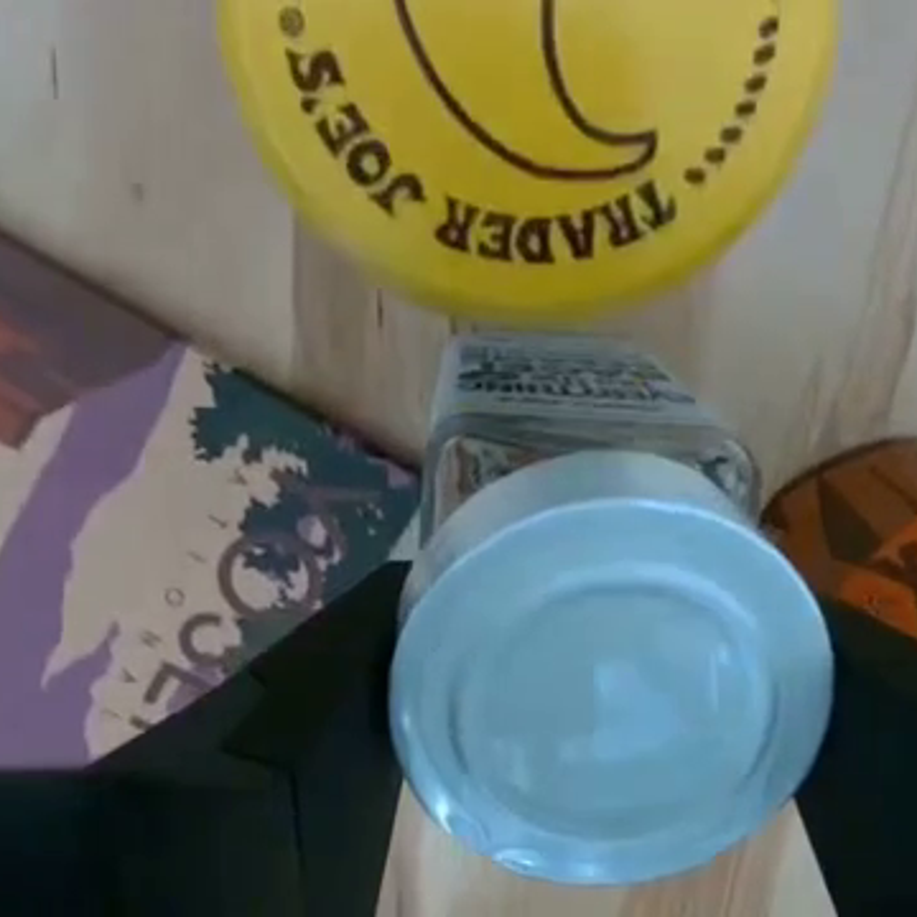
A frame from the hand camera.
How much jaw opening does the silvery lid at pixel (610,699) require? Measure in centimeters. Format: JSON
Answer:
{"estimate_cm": 4.2}
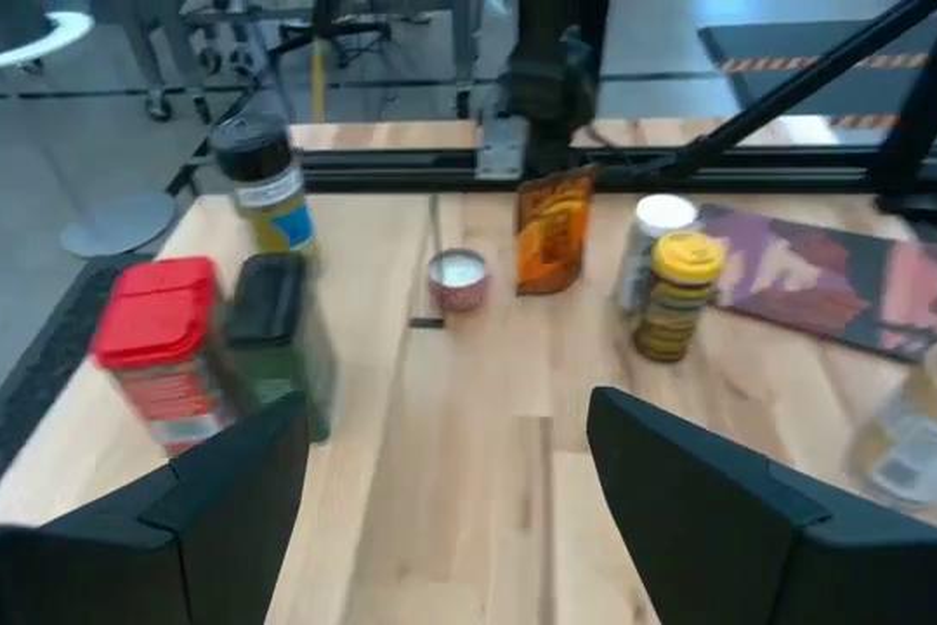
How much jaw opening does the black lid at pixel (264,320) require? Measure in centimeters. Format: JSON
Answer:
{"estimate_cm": 3.1}
